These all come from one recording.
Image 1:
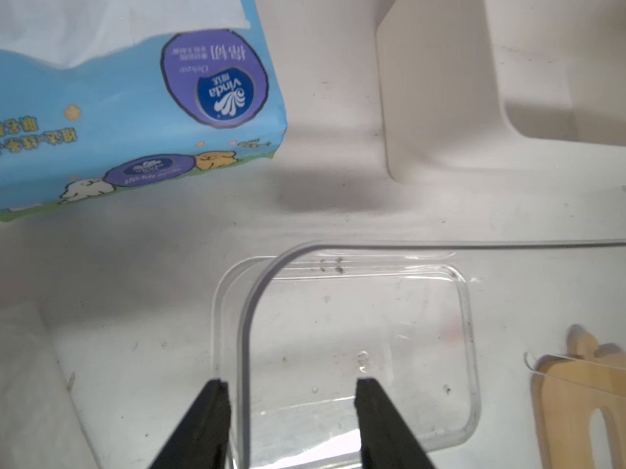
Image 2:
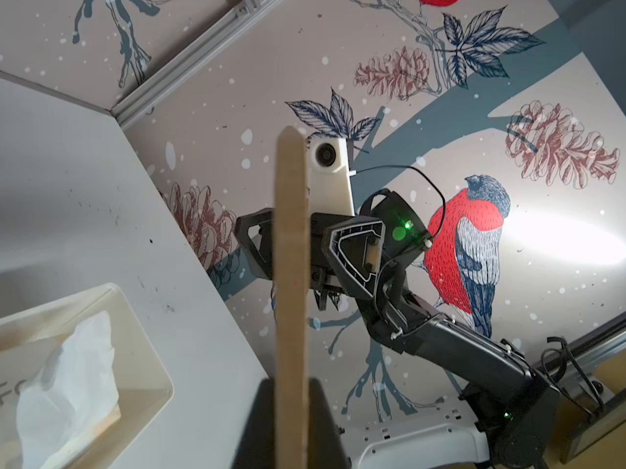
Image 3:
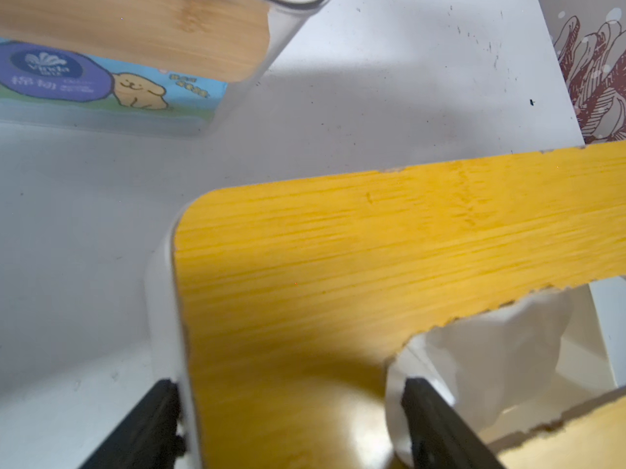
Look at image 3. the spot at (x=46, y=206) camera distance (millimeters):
138
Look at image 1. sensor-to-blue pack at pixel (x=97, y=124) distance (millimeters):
118
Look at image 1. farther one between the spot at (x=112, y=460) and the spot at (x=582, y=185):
spot at (x=582, y=185)
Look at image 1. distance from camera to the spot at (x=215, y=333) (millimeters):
183
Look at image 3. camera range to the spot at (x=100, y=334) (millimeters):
145
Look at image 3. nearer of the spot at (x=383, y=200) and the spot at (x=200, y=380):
spot at (x=200, y=380)
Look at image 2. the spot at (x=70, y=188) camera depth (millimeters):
490
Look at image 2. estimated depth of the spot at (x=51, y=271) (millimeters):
391
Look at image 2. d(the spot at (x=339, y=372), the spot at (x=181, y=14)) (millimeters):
865
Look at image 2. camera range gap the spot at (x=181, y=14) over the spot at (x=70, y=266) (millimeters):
262
